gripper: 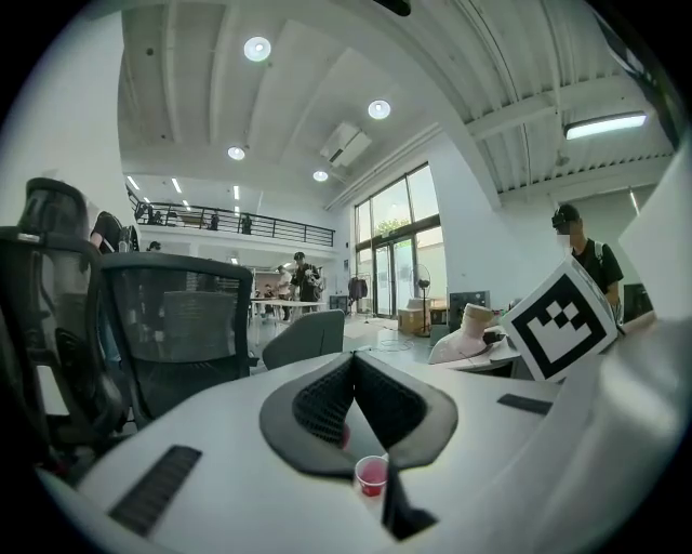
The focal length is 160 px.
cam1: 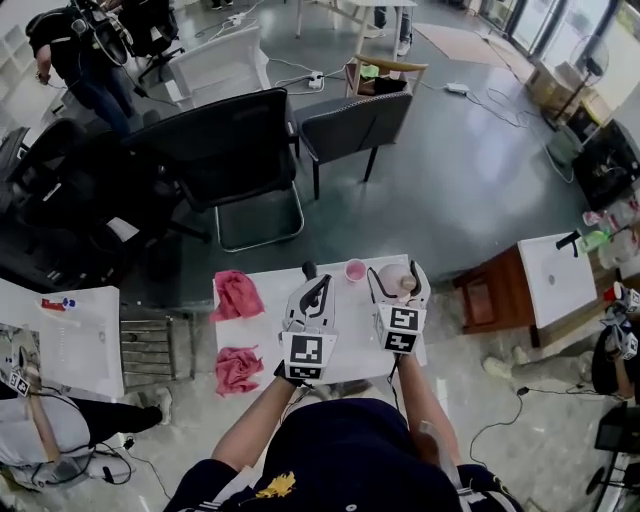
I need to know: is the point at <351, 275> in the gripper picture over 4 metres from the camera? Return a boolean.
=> True
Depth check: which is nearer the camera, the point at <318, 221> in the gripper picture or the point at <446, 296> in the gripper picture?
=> point at <446, 296> in the gripper picture
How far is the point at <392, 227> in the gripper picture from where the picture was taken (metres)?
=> 4.81
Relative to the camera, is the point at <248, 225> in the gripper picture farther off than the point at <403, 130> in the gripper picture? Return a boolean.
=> True
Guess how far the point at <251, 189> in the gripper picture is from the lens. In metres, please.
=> 4.54
